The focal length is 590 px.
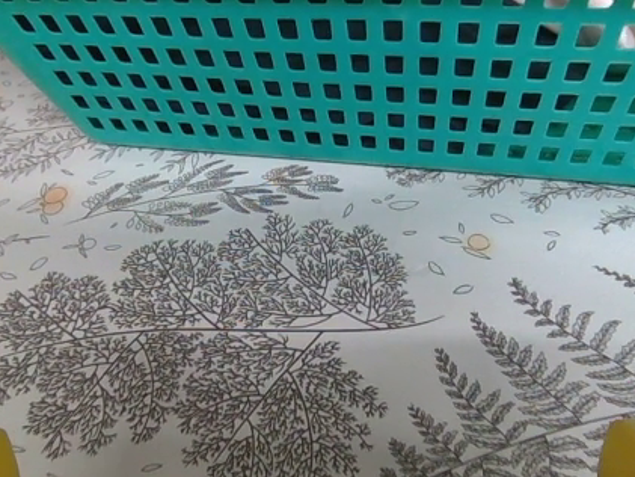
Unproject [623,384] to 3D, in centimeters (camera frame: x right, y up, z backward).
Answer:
(8.9, -4.2, -17.3)

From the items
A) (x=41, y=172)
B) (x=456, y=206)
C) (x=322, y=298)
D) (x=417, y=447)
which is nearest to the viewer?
(x=417, y=447)

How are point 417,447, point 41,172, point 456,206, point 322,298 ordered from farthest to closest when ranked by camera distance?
point 41,172 > point 456,206 > point 322,298 > point 417,447

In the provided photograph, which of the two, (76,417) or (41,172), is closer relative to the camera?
(76,417)

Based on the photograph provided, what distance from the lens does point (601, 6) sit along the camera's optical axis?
0.490 ft

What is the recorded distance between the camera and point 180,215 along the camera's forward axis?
23.4 cm

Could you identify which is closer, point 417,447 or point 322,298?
point 417,447

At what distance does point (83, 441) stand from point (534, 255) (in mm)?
159

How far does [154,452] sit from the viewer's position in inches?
6.78

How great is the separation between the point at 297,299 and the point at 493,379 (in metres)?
0.068

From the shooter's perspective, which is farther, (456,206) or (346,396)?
(456,206)

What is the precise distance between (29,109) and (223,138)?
0.121 m

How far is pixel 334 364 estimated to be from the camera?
18.6cm

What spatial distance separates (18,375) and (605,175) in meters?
0.217

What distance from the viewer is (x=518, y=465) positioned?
161 millimetres

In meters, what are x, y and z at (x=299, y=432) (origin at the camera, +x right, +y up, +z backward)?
(-0.005, -0.057, -0.172)

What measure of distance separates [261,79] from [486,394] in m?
0.125

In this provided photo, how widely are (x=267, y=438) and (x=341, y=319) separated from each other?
4.6 centimetres

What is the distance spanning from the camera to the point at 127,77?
21.4 centimetres

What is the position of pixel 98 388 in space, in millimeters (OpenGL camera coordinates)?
(-71, -49, -187)

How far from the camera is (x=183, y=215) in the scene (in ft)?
0.769

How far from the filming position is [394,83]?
191 mm

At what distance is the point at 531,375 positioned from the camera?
0.583 feet
